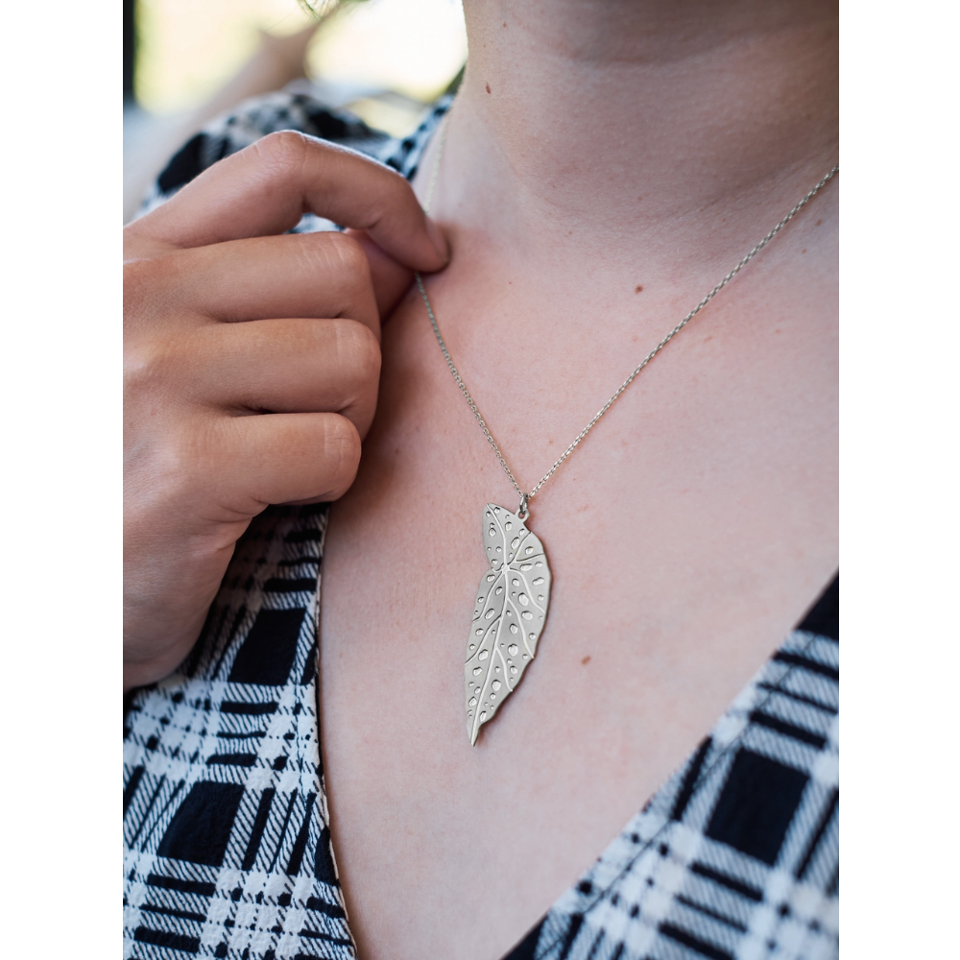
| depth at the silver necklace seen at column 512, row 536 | 22.6 cm |
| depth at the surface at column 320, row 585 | 24.4 cm |
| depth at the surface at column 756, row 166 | 22.8 cm |
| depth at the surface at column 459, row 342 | 26.1 cm |
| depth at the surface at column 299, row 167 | 24.2 cm |
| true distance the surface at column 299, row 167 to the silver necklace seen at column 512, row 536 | 9.4 cm |
